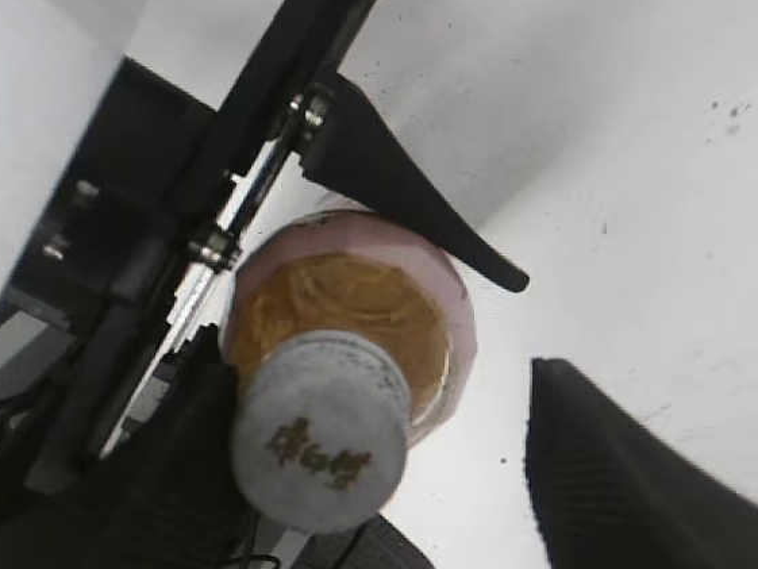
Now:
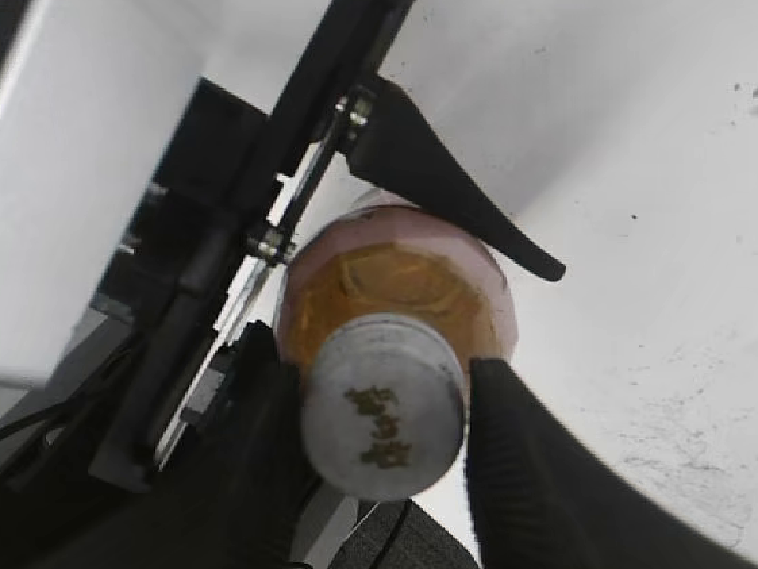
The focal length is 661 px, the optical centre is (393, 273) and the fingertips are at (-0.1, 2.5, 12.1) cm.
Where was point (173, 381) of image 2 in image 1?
[113, 391]
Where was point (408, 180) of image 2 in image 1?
[364, 185]
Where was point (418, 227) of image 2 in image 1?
[374, 236]
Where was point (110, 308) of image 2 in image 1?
[43, 314]
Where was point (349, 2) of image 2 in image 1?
out of view
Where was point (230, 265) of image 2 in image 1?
[171, 270]
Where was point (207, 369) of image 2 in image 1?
[150, 378]
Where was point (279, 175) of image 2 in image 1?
[231, 174]
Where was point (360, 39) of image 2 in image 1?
[320, 34]
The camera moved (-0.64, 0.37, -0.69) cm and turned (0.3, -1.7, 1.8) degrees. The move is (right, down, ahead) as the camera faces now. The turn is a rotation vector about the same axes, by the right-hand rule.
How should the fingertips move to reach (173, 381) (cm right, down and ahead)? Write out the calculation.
In image 1: (113, 391)
Lens distortion: small
Corrected for the turn = (113, 391) rotated by (-0.3, 1.7, -1.8) degrees = (139, 401)
Shift in x = 139 - 173 = -34 px
Pixels from centre = 139 - 393 = -254 px
Depth = (focal length × move right - pixels from centre × move ahead) / shift = (661 × (-0.64) - (-254) × (-0.69)) / (-34) = (-423.04 - 175.26) / (-34) = -598.3 / (-34) = 17.6 cm
Right of the camera = (x - centre x) × depth / focal length = (173 - 393) × 17.6 / 661 = -5.9 cm
Down from the camera = (y - centre y) × depth / focal length = (381 - 273) × 17.6 / 661 = 2.9 cm
Offset = (right, down, depth) - fingertips = (-5.9, 2.9, 17.6) - (-0.1, 2.5, 12.1) = (-5.8, 0.4, 5.5) cm
Between the fingers? no
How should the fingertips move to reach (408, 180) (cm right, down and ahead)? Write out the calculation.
In image 1: (364, 185)
Lens distortion: small
Corrected for the turn = (364, 185) rotated by (-0.3, 1.7, -1.8) degrees = (381, 189)
Shift in x = 381 - 408 = -27 px
Pixels from centre = 381 - 393 = -12 px
Depth = (focal length × move right - pixels from centre × move ahead) / shift = (661 × (-0.64) - (-12) × (-0.69)) / (-27) = (-423.04 - 8.28) / (-27) = -431.32 / (-27) = 16.0 cm
Right of the camera = (x - centre x) × depth / focal length = (408 - 393) × 16.0 / 661 = 0.4 cm
Down from the camera = (y - centre y) × depth / focal length = (180 - 273) × 16.0 / 661 = -2.3 cm
Offset = (right, down, depth) - fingertips = (0.4, -2.3, 16.0) - (-0.1, 2.5, 12.1) = (0.5, -4.8, 3.9) cm
Between the fingers? no
